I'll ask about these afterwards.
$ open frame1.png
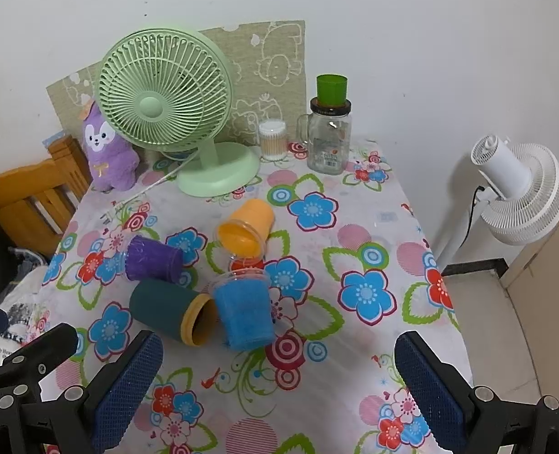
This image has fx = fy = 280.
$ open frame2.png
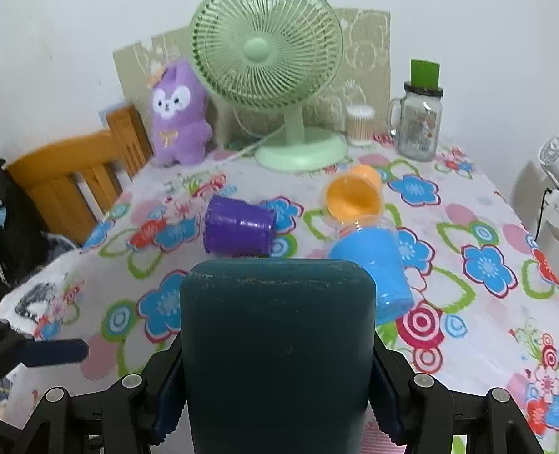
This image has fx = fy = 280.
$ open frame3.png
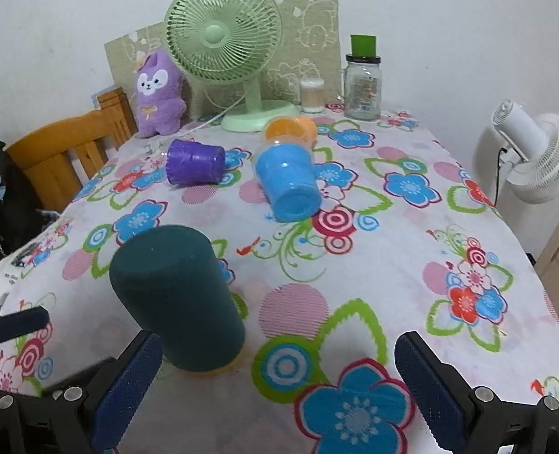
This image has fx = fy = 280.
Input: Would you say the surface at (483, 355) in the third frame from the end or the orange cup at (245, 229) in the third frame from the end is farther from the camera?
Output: I'd go with the surface at (483, 355) in the third frame from the end.
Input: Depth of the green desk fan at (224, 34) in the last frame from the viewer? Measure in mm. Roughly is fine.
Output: 384 millimeters from the camera.
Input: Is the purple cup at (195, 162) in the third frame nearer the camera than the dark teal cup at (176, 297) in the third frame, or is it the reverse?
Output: The dark teal cup is the nearer one.
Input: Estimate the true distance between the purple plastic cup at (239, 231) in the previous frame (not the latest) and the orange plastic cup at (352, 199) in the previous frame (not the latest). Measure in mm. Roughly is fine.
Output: It comes to 143 millimeters.
